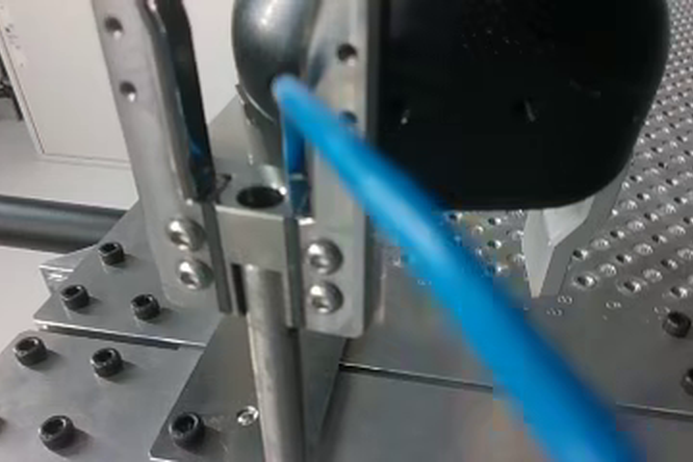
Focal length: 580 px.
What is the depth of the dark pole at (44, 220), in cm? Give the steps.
Real span ≈ 2.8 cm
Endpoints: (41, 249), (47, 201)
Span in pixels = √((47 - 41)² + (249 - 201)²) = 48 px
Depth = focal length × real span / span in pixels = 580 × 2.8 / 48 = 33.8 cm
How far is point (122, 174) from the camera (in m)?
1.63
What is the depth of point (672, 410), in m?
0.21
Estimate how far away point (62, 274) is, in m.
0.28
